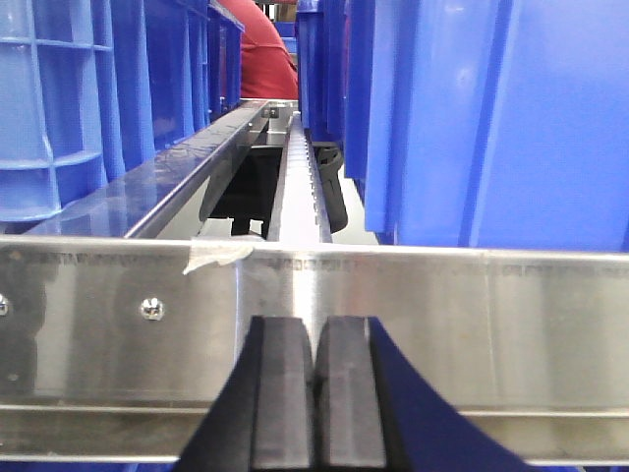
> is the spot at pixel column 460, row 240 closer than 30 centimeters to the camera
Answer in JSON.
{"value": true}
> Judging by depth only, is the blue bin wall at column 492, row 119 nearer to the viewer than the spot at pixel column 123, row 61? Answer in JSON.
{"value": true}
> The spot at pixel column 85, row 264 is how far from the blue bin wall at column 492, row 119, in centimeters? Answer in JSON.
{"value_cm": 17.3}
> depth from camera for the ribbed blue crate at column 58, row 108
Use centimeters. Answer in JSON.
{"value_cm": 23.6}
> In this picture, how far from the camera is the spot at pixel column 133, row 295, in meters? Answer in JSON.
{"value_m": 0.194}
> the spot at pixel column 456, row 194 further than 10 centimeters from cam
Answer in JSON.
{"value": true}
